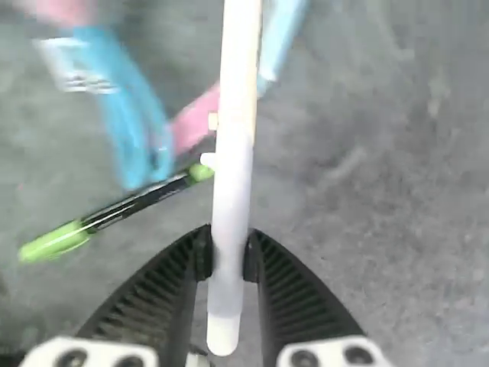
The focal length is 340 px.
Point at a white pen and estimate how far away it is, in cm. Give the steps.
Position in the image: (238, 138)
Edges: (214, 176), (251, 178)
Size in pixels = √((251 - 214)² + (178 - 176)²) = 37 px
Physical size ≈ 1.3 cm
Distance from the camera = focal length × physical size / size in pixels = 340 × 1.3 / 37 = 11.9 cm
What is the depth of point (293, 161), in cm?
20.4
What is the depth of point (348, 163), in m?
0.205
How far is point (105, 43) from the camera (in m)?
0.181
